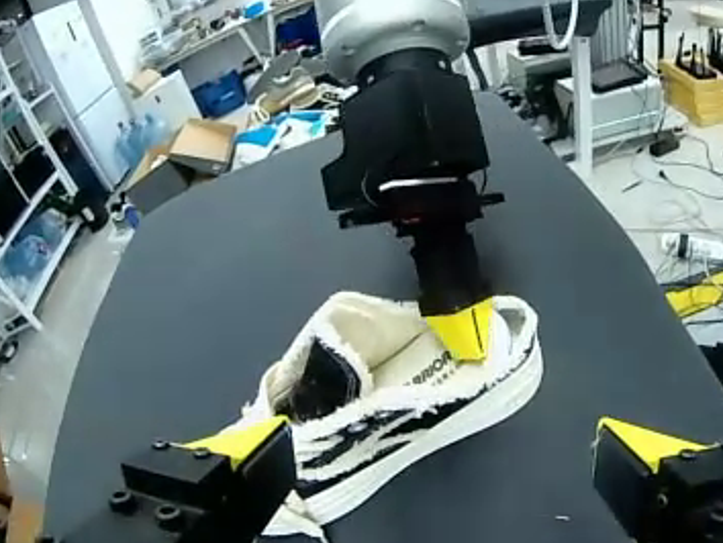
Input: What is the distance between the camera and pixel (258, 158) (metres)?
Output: roughly 1.243 m
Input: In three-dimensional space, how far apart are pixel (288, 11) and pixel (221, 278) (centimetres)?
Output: roughly 411.6 cm
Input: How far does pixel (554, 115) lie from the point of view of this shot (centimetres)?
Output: roughly 178.5 cm
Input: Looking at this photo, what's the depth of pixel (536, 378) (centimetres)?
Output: roughly 27.5 cm
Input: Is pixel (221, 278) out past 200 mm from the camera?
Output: yes
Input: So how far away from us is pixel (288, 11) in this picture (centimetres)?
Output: roughly 368.1 cm
